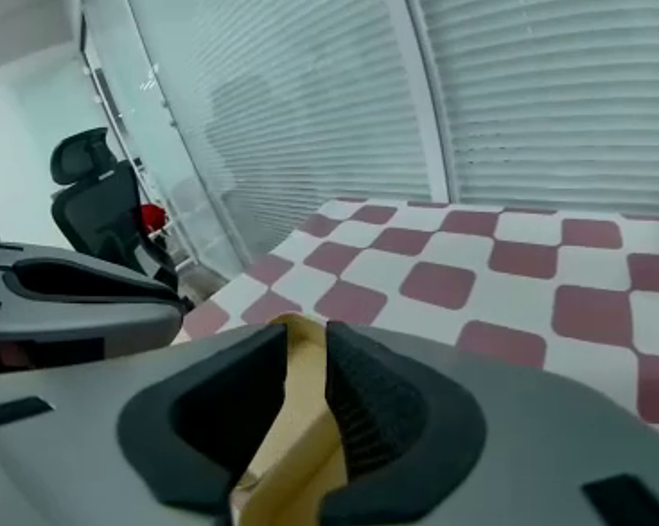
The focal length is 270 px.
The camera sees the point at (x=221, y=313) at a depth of 40.2 cm.
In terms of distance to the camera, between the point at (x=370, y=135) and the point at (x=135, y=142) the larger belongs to the point at (x=135, y=142).
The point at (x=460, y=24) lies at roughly 27.3 cm from the camera.
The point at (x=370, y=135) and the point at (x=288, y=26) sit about 29.6 cm from each other.
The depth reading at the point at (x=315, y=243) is 48.8 cm.
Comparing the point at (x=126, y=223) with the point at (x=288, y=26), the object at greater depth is the point at (x=126, y=223).
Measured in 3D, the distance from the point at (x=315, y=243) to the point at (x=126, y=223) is 99.5 cm.
